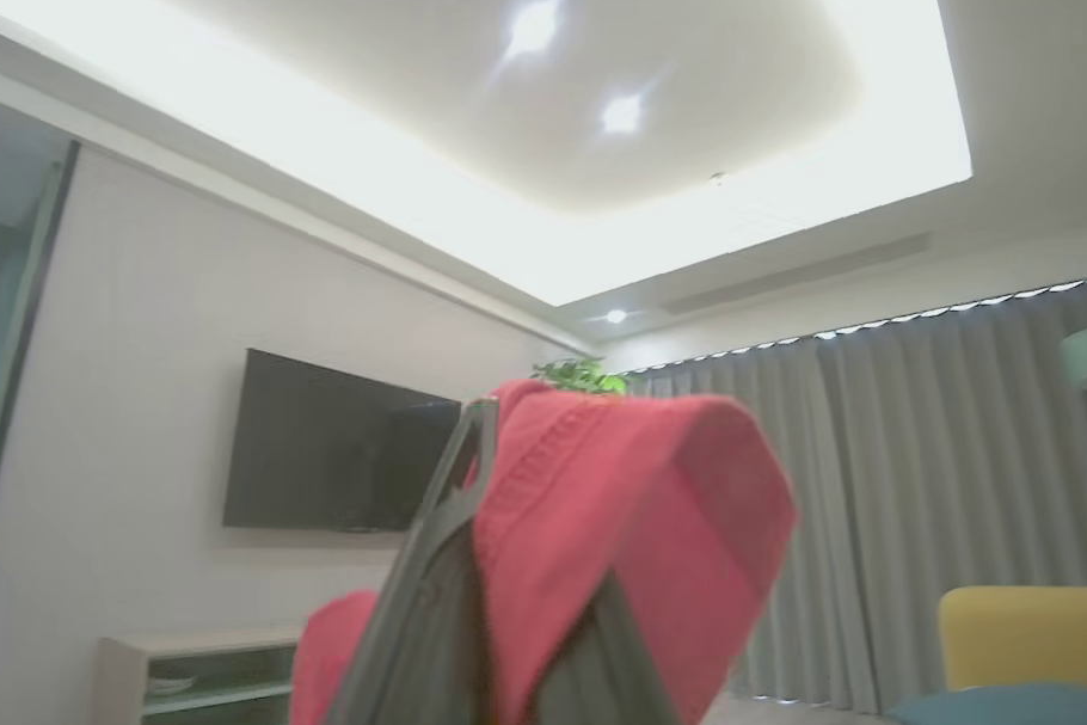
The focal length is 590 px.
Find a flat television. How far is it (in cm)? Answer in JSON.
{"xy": [337, 442], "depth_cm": 265.4}
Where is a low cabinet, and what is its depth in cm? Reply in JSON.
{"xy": [202, 668], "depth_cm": 190.4}
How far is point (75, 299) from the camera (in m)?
2.06
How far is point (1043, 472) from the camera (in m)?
2.74
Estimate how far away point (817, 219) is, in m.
3.00
